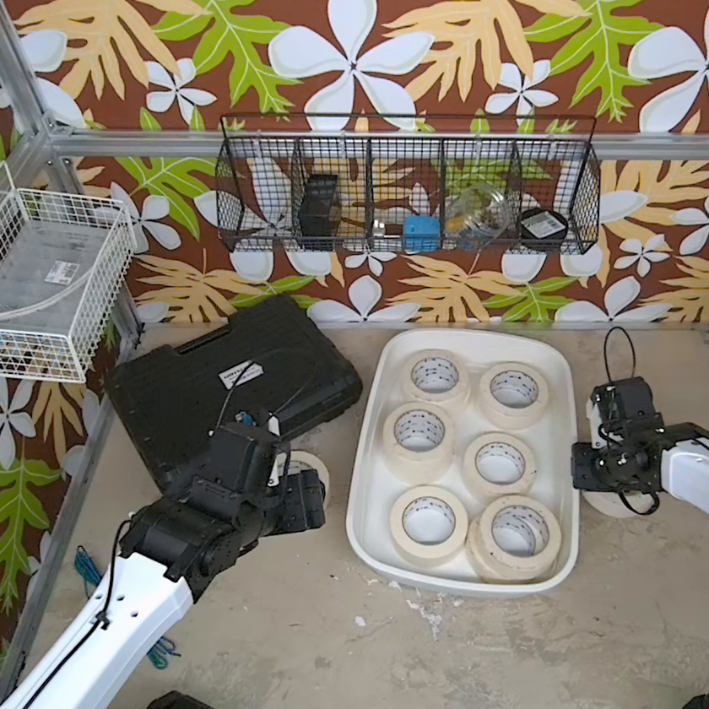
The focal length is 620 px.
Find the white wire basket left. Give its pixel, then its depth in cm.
(32, 284), 80.2 cm
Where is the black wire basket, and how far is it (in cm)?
(530, 184), 100.4 cm
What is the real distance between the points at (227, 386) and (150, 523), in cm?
53.4
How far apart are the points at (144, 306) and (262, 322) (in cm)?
26.8
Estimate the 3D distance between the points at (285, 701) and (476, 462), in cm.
44.3
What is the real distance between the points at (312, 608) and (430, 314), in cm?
63.0
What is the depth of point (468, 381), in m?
1.067
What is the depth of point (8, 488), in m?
0.885
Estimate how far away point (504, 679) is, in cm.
82.3
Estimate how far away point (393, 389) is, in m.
1.107
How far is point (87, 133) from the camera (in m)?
0.958
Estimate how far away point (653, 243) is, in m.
1.127
